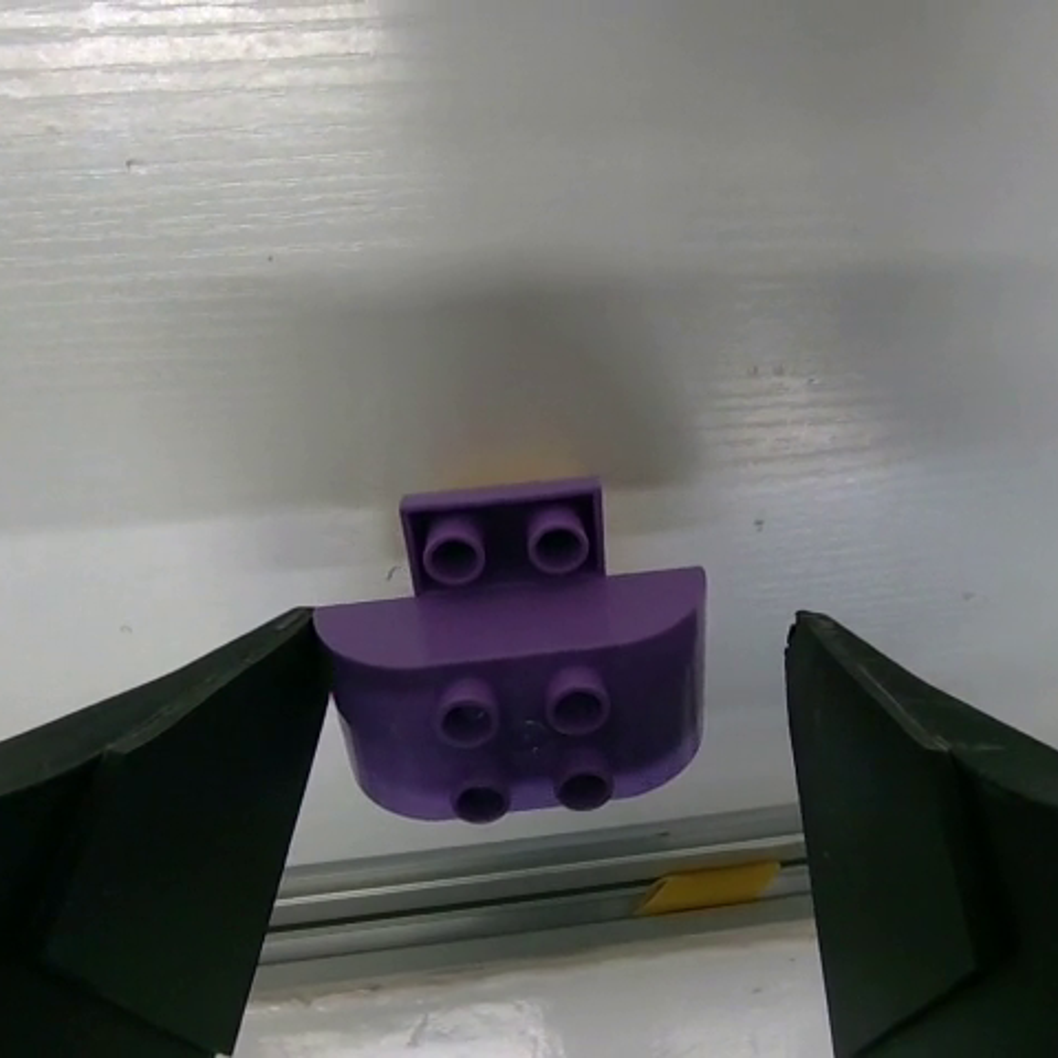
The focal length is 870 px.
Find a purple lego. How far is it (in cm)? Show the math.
Location: (534, 682)
Edge pixels: (333, 670), (702, 634)
Size in the image = √((702 - 333)² + (670 - 634)²) = 371 px
Real size ≈ 5.7 cm
Distance = focal length · real size / size in the image = 870 · 5.7 / 371 = 13.4 cm
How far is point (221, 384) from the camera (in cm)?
15.8
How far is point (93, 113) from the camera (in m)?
0.135
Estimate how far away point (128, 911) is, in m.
0.090
